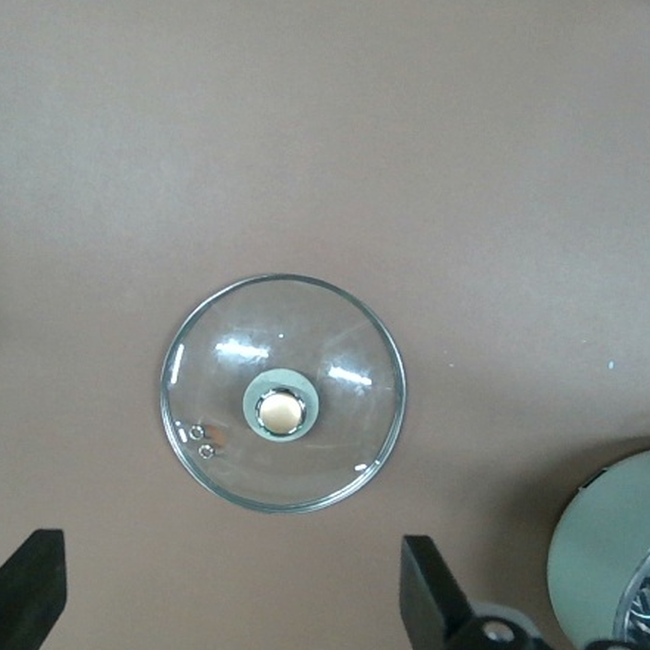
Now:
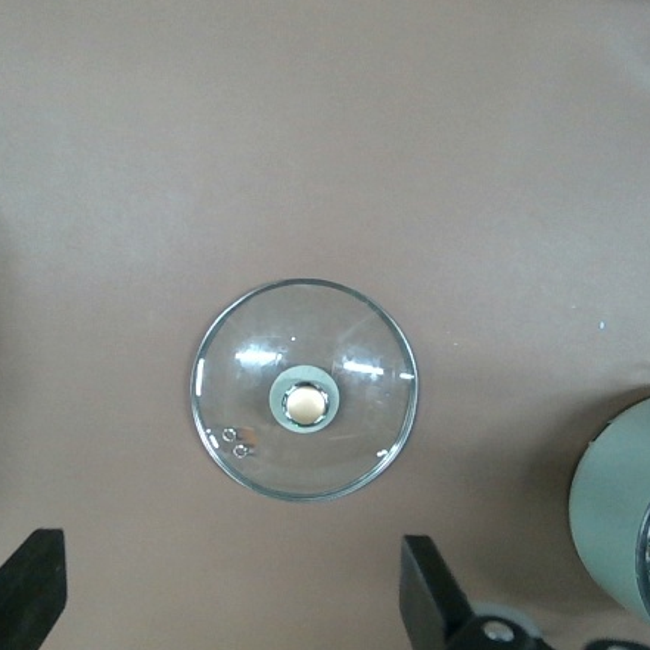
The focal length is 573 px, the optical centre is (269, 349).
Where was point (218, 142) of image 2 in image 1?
[223, 114]
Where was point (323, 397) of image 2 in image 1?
[300, 406]
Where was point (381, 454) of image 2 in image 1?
[359, 469]
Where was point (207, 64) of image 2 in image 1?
[220, 26]
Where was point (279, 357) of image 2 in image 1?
[259, 356]
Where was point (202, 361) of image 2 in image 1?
[177, 351]
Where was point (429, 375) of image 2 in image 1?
[419, 393]
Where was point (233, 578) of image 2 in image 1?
[184, 582]
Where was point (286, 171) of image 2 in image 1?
[292, 156]
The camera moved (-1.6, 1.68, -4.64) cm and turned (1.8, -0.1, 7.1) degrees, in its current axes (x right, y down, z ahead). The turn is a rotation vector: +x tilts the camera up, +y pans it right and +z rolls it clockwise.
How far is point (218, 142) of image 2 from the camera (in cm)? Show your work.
In image 1: (223, 114)
Lens distortion: small
Corrected for the turn = (223, 114) rotated by (-1.8, 0.1, -7.1) degrees = (197, 142)
Disparity in x = 197 − 218 = -21 px
Pixels from centre = 197 − 269 = -72 px
Depth = (focal length × move right − pixels from centre × move ahead) ÷ disparity = (573 × (-1.6) − (-72) × (-4.64)) ÷ (-21) = (-916.8 − 334.08) ÷ (-21) = -1250.88 ÷ (-21) = 59.6 cm
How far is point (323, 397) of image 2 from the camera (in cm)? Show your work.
In image 1: (300, 406)
Lens distortion: small
Corrected for the turn = (300, 406) rotated by (-1.8, 0.1, -7.1) degrees = (309, 420)
Disparity in y = 420 − 397 = 23 px
Pixels from centre = 420 − 349 = 71 px
Depth = (focal length × move down − pixels from centre × move ahead) ÷ disparity = (573 × 1.68 − 71 × (-4.64)) ÷ 23 = (962.64 − (-329.44)) ÷ 23 = 1292.08 ÷ 23 = 56.2 cm
